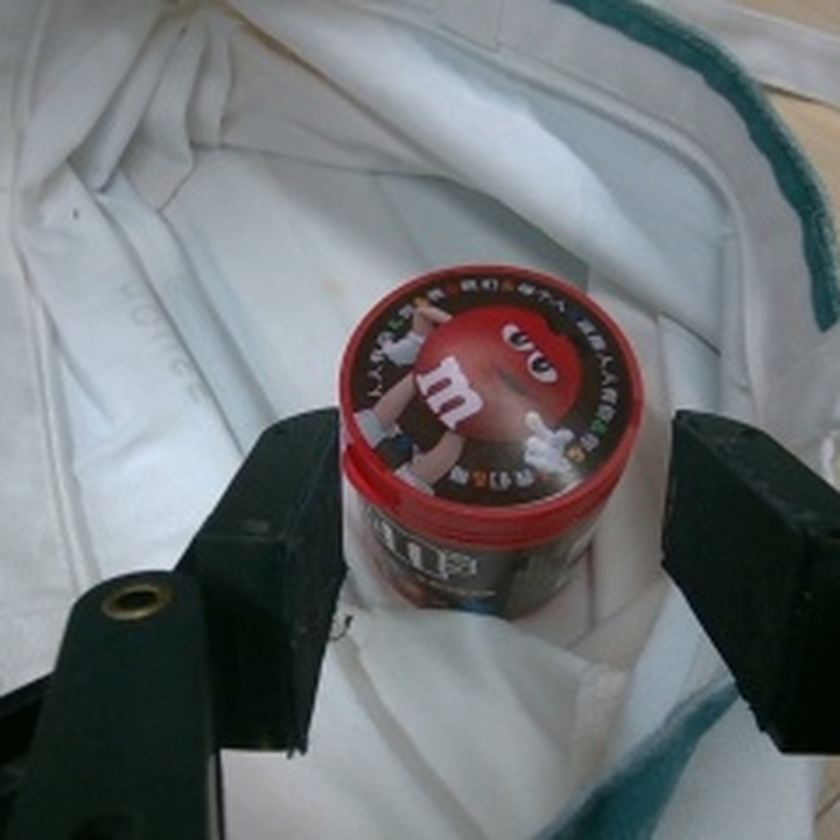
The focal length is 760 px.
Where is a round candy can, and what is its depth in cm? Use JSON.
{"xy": [488, 404], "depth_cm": 15.5}
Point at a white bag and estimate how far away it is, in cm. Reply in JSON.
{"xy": [190, 169], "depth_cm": 29.3}
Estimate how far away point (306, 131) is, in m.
0.285
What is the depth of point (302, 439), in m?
0.093
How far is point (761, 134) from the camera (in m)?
0.176
